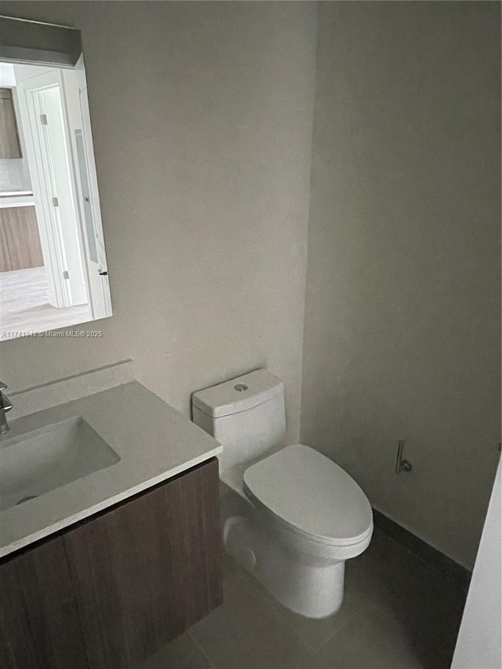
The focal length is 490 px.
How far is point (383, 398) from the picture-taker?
1971mm

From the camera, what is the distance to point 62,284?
1458 millimetres

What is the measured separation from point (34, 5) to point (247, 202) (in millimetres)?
849

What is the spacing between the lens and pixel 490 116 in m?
1.42

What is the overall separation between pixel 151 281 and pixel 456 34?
1172 mm

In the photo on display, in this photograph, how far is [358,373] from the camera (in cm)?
203

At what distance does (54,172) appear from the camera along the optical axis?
1.38 metres

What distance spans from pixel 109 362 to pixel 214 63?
1017mm

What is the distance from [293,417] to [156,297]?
981 mm

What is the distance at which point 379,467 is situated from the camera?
6.83 ft

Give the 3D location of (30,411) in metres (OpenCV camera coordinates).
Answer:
(-0.67, 0.23, 1.49)

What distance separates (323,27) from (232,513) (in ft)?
6.19

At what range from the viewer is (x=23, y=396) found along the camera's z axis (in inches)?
57.7

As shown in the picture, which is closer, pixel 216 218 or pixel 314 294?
pixel 216 218

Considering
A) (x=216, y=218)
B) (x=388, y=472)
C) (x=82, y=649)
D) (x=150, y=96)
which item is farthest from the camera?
(x=388, y=472)

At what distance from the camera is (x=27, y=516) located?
1079 mm

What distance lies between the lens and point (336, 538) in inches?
60.7

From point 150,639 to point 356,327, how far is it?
128 cm

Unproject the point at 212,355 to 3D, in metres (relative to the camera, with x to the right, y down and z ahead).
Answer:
(-0.15, 0.08, 1.90)

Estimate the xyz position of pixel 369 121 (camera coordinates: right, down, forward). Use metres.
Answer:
(0.41, -0.74, 1.72)

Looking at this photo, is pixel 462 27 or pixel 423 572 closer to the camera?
pixel 462 27

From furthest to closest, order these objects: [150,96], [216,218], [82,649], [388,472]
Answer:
[388,472] > [216,218] > [150,96] > [82,649]
